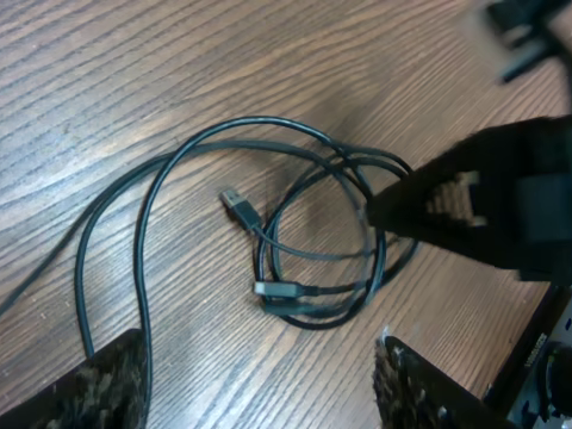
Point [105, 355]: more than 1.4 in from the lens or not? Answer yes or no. yes
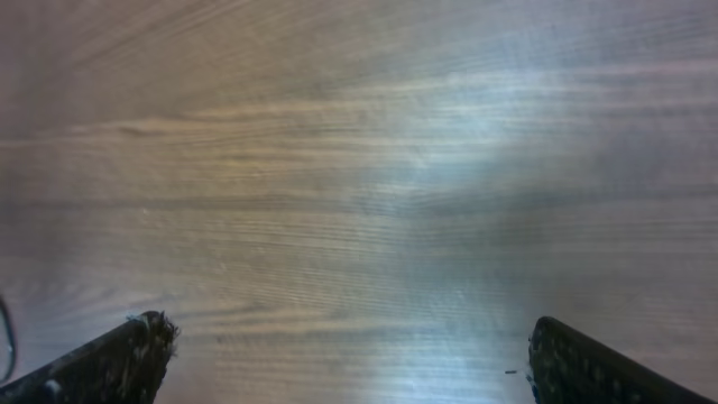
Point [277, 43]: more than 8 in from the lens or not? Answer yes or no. yes
